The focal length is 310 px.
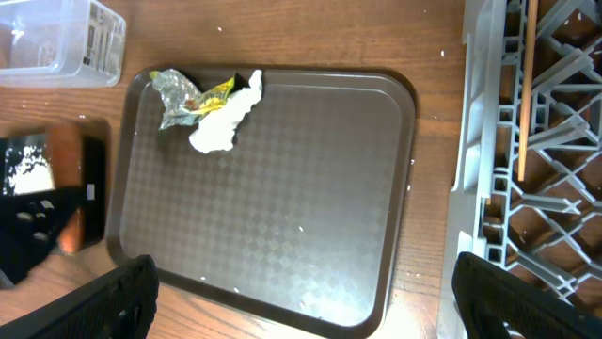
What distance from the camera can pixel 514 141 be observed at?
0.937 feet

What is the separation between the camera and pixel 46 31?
544 mm

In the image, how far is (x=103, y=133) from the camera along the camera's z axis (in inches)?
19.20

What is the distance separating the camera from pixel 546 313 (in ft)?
0.199

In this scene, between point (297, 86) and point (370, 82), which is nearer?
point (370, 82)

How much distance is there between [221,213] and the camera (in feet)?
1.333

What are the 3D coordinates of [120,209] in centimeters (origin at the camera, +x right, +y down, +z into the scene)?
(-27.2, 6.4, 46.5)

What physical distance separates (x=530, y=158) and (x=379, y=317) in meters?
0.221

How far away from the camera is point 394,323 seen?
328 mm

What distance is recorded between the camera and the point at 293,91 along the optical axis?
38.1 centimetres

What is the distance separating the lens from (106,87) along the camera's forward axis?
0.491 metres

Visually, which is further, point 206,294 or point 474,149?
point 206,294

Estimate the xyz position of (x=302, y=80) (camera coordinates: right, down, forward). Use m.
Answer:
(0.005, -0.107, 0.375)

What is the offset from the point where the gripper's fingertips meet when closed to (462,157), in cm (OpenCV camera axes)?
(15.1, -4.4, 18.4)

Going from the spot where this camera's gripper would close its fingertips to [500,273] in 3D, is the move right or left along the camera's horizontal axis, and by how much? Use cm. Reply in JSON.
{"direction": "right", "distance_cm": 5.2}

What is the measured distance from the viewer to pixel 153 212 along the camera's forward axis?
44.4 cm

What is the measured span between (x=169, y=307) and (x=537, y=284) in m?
0.440

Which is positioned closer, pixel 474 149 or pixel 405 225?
pixel 474 149

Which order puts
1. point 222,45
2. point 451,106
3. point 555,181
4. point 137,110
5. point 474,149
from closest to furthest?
point 474,149
point 555,181
point 451,106
point 222,45
point 137,110

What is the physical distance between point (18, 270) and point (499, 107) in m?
0.442

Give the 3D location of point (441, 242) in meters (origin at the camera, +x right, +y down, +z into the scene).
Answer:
(0.150, 0.078, 0.317)

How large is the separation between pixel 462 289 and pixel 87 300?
0.099m

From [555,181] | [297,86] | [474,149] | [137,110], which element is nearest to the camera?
[474,149]

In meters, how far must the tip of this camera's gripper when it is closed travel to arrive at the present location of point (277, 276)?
0.297

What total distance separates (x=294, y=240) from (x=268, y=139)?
12.9 cm

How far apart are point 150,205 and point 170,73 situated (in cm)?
19.2

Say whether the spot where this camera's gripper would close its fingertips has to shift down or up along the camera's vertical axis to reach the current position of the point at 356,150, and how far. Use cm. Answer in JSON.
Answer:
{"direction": "up", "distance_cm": 5.5}
